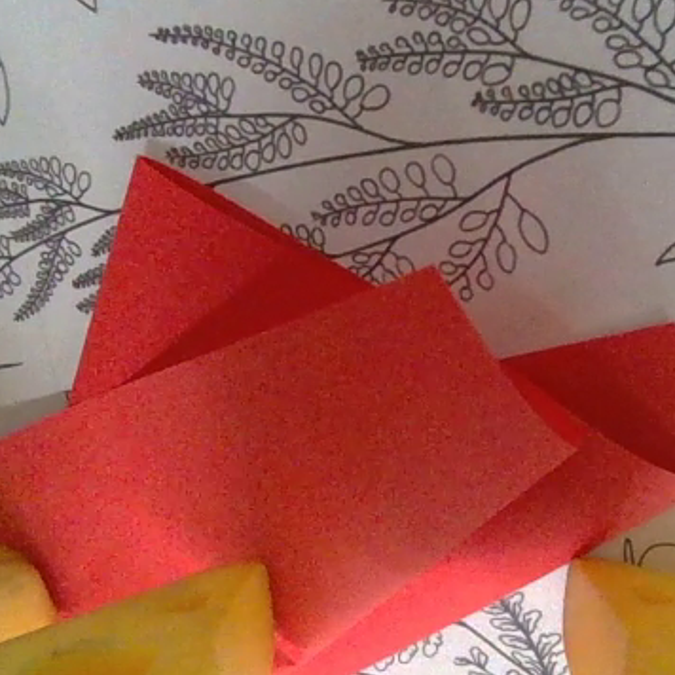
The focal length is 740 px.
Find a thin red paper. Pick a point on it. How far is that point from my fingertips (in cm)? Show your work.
Where the fingertips would meet: at (420, 596), depth ≈ 9.3 cm
Thin red paper: at (332, 448), depth ≈ 9.0 cm
Forward = object depth − fingertip depth = 9.0 − 9.3 = -0.3 cm
Right of the fingertips ≈ -1.1 cm
Down from the fingertips ≈ -1.9 cm
Distance = √(forward² + right² + down²) = √((-0.3)² + (-1.1)² + (-1.9)²) = 2.2 cm
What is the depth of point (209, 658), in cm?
6.8
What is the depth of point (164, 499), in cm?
10.3
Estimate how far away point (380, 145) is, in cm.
8.1
